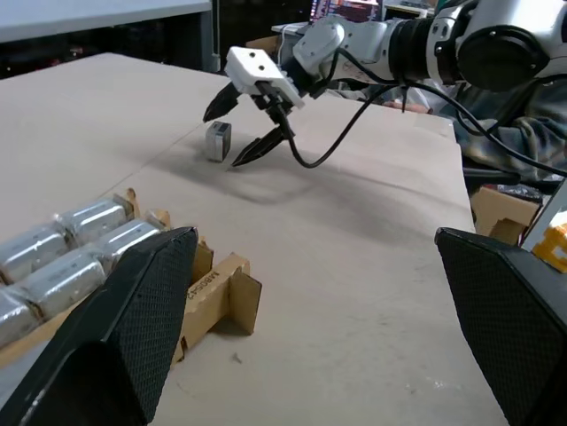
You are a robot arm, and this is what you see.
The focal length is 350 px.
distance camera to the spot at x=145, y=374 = 3 inches.
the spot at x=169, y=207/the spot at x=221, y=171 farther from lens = The spot at x=221, y=171.
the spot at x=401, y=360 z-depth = 9 inches.
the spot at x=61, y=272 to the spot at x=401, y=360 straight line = 9 inches.
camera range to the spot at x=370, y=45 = 14 inches.
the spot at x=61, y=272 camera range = 8 inches.
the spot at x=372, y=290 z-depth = 11 inches.
